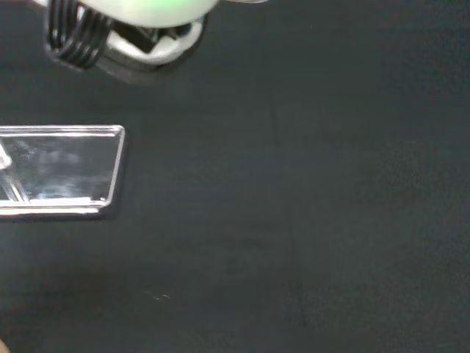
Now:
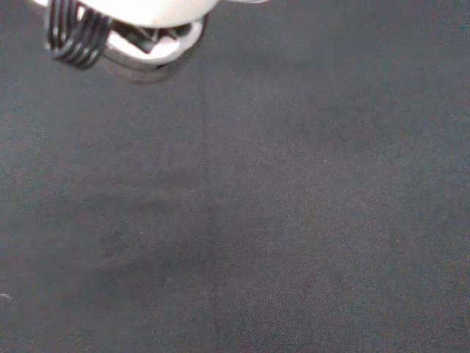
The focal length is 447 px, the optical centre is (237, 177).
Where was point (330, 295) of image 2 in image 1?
[378, 305]
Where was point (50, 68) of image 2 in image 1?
[170, 138]
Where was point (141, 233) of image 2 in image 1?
[248, 257]
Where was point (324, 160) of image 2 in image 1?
[369, 215]
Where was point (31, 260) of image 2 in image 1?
[177, 271]
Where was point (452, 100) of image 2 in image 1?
[457, 177]
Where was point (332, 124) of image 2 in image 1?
[373, 190]
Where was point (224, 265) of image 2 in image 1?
[306, 282]
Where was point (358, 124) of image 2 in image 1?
[391, 191]
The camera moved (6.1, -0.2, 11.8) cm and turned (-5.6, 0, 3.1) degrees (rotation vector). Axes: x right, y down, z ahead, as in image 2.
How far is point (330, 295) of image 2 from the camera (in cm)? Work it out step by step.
In image 1: (378, 305)
Lens distortion: small
Corrected for the turn = (378, 305) rotated by (5.6, 0, -3.1) degrees = (380, 251)
Disparity in x = 380 - 330 = 50 px
Pixels from centre = 380 - 237 = 143 px
Depth = (focal length · move right - pixels from centre · move ahead) / disparity = (447 · 6.1 - 143 · 11.8) / 50 = (2726.7 - 1687.4) / 50 = 1039.3 / 50 = 20.8 cm
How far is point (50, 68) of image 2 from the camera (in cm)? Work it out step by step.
In image 1: (170, 138)
Lens distortion: small
Corrected for the turn = (170, 138) rotated by (5.6, 0, -3.1) degrees = (166, 97)
Disparity in x = 166 - 50 = 116 px
Pixels from centre = 166 - 237 = -71 px
Depth = (focal length · move right - pixels from centre · move ahead) / disparity = (447 · 6.1 - (-71) · 11.8) / 116 = (2726.7 - (-837.8)) / 116 = 3564.5 / 116 = 30.7 cm
